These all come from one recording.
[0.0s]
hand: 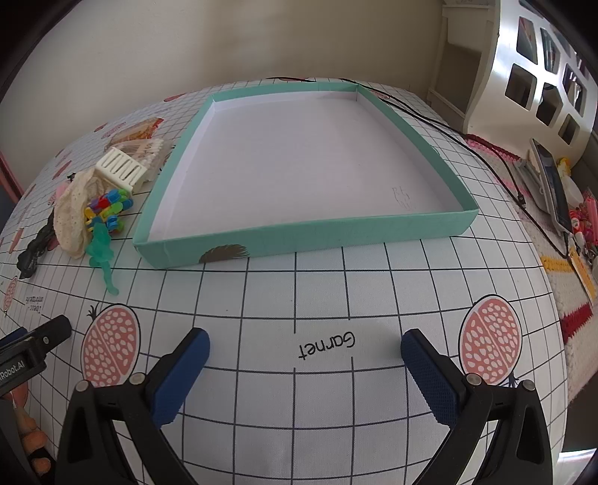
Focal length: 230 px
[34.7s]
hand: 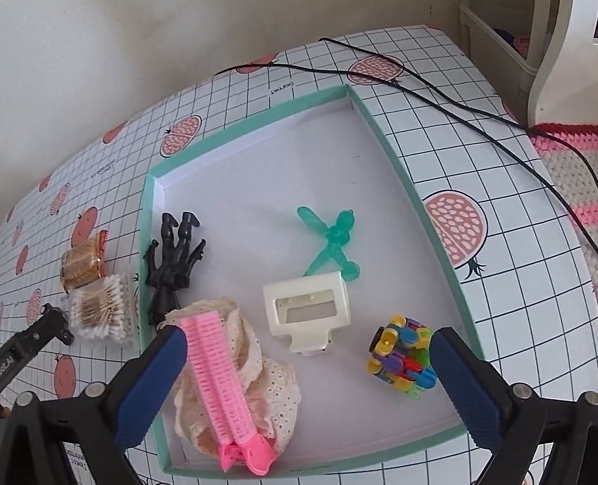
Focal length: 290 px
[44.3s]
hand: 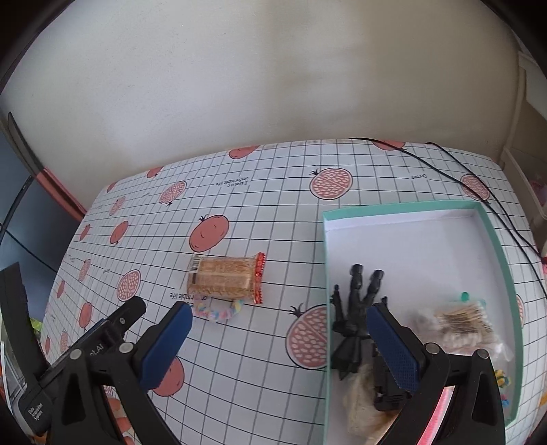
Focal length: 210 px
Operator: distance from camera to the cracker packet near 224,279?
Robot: 8.6 inches.
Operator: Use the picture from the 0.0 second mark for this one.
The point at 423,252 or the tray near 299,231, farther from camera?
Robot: The point at 423,252.
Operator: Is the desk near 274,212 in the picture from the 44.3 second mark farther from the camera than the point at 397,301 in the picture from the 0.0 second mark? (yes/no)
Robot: Yes.
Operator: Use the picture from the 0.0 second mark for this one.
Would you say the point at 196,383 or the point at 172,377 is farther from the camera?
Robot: The point at 196,383.
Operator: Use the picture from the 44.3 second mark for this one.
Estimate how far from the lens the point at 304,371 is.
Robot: 7.0 inches.
